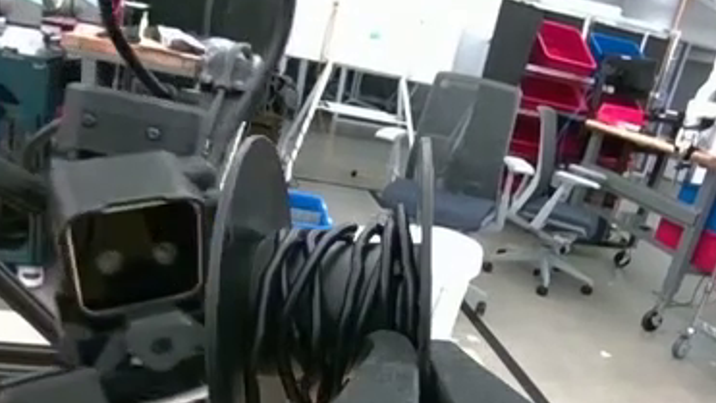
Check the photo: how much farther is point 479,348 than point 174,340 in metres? Around 2.53 meters
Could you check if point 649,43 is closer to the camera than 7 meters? Yes
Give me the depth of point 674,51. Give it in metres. Around 4.95 meters
